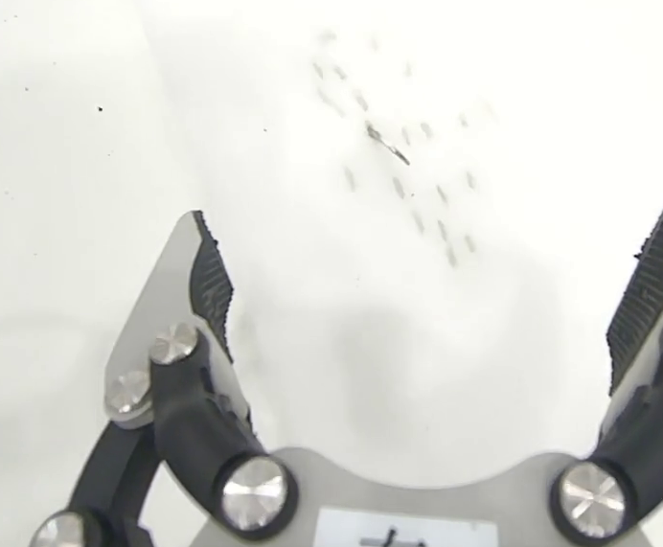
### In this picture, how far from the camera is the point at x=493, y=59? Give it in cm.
roughly 19.0cm

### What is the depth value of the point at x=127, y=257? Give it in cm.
roughly 21.2cm

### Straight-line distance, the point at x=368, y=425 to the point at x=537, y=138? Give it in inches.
roughly 5.5in

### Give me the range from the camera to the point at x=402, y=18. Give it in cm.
roughly 19.7cm

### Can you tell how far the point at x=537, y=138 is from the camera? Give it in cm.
roughly 18.6cm

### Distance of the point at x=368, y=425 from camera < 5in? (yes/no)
no

